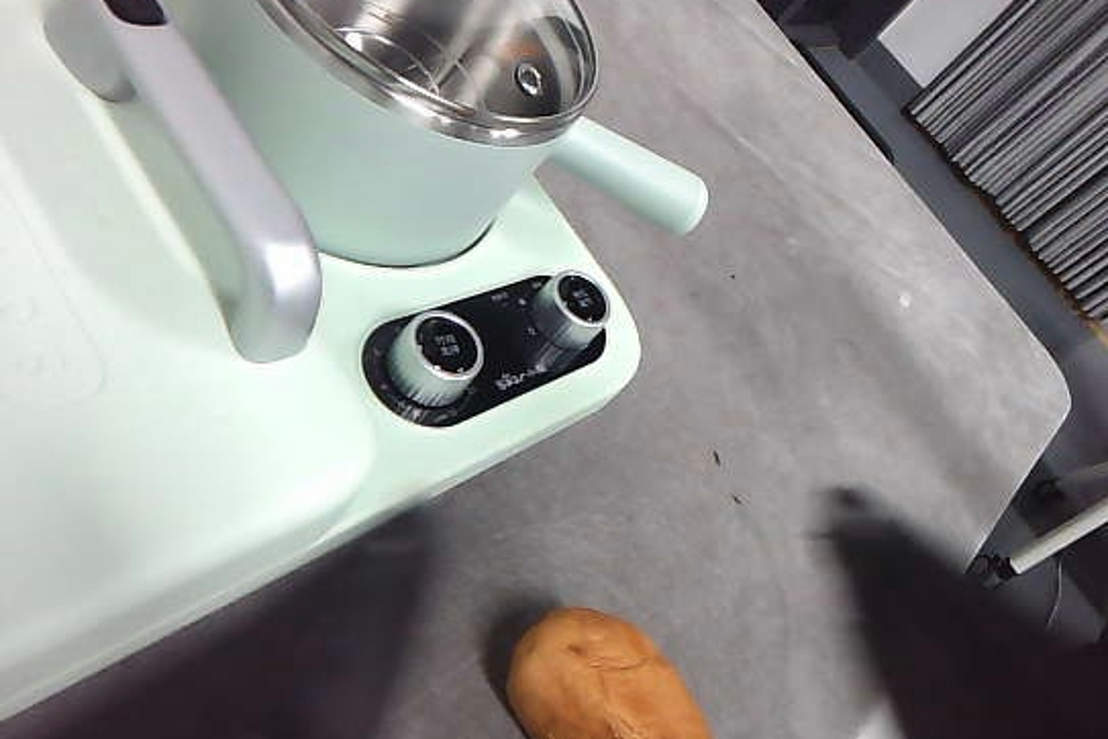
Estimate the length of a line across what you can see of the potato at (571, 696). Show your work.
Physical size ≈ 7.5 cm
Endpoints: (507, 696), (692, 696)
Size in the image = 692 - 507 = 185 px
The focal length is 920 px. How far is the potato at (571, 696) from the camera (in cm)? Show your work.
Distance from the camera = focal length × physical size / size in the image = 920 × 7.5 / 185 = 37.3 cm
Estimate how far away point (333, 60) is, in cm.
31.8
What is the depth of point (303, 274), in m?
0.285
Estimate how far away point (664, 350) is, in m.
0.565
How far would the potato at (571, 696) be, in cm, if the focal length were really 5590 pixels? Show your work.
Distance from the camera = focal length × physical size / size in the image = 5590 × 7.5 / 185 = 226.6 cm
